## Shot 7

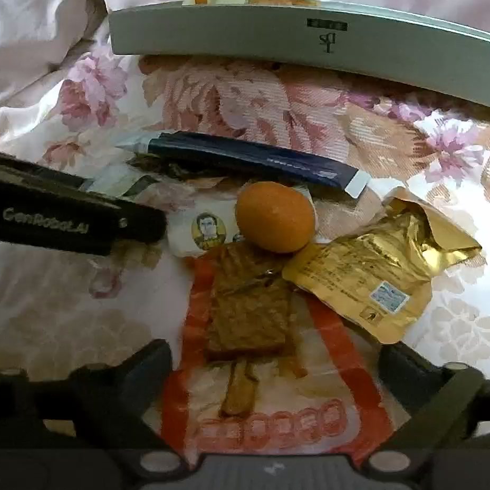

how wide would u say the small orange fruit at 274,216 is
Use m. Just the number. 0.038
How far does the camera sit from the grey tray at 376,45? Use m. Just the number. 0.182
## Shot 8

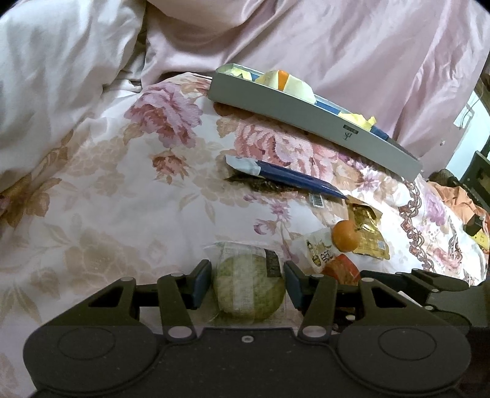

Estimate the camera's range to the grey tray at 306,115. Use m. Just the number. 0.251
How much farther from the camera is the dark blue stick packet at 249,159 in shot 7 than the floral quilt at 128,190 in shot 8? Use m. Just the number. 0.030
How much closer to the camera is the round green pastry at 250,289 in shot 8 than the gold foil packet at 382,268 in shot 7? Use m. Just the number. 0.043
